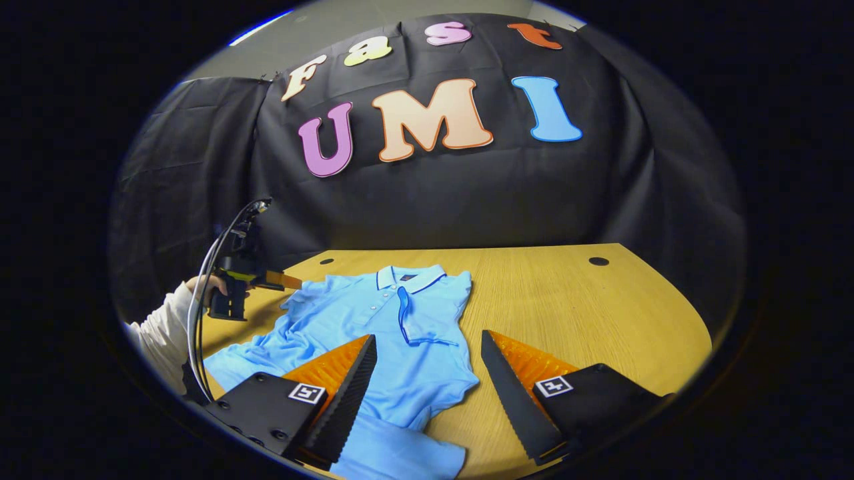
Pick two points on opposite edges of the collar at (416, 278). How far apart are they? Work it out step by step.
True size ≈ 14.8 cm
Opposite edges: (376, 280), (439, 278)
Size in pixels = sqrt((439 - 376)^2 + (280 - 278)^2) = 63 px
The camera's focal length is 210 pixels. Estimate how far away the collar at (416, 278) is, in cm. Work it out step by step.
Distance = focal length * true size / size in pixels = 210 * 14.8 / 63 = 49.3 cm
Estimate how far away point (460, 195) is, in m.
0.63
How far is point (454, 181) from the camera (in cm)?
62.2
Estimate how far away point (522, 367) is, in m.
0.09
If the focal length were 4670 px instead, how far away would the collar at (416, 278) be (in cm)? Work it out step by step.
Distance = focal length * true size / size in pixels = 4670 * 14.8 / 63 = 1097.1 cm
